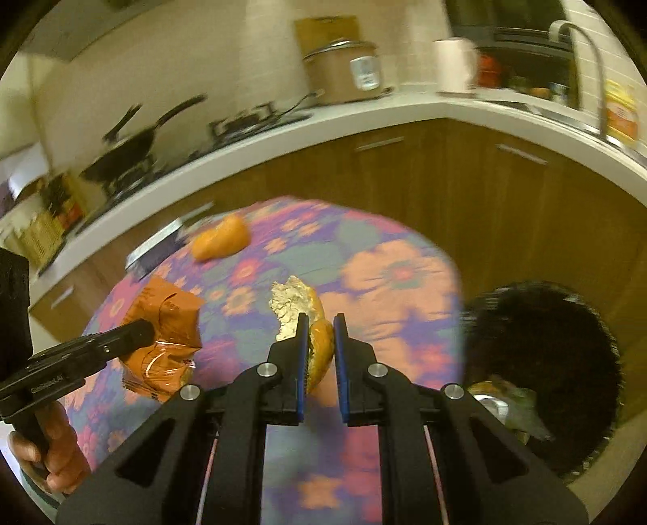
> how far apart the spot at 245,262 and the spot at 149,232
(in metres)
A string stretched from the spot at 245,262 to the spot at 149,232 would measure 0.327 metres.
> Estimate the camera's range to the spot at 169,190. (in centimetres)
In this image, the depth of the spot at 169,190 is roughly 42.6 centimetres.
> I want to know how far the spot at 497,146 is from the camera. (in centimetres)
The spot at 497,146 is at a depth of 46.7 centimetres.
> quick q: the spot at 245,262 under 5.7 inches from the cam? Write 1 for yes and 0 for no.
0
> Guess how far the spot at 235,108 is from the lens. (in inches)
Relative to the camera, the spot at 235,108 sits at a depth of 33.2 inches.
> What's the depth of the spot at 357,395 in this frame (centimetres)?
The range from the camera to the spot at 357,395 is 7.2 centimetres.
